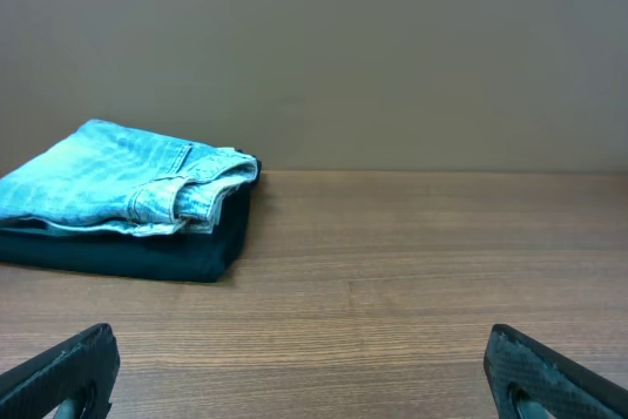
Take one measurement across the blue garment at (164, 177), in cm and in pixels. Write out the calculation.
Real size ≈ 28.3 cm
Edge pixels: (5, 176), (253, 179)
Apparent size = √((253 − 5)² + (179 − 176)²) = 248 px
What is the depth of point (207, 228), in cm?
39.8
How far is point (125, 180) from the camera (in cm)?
43.9
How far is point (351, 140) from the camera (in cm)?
61.4
